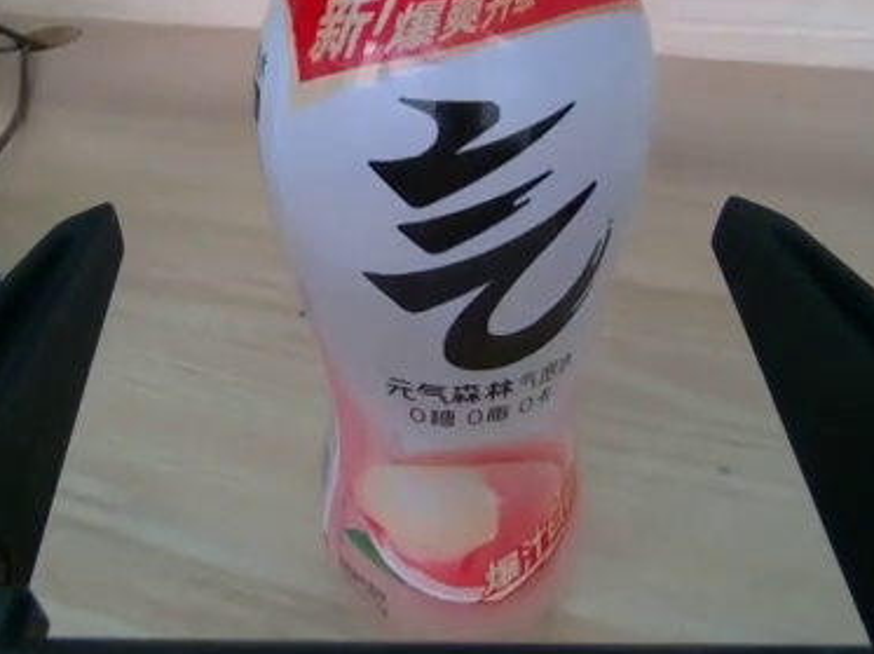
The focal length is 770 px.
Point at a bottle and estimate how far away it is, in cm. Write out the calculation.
Pixel: (455, 305)
Edge pixels: (282, 225), (624, 225)
Apparent size = 624 - 282 = 342 px
Actual size ≈ 5.3 cm
Distance from the camera = focal length · actual size / apparent size = 770 · 5.3 / 342 = 11.9 cm
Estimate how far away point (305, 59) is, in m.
0.105
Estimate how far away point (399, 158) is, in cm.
10.2
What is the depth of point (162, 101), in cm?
44.9
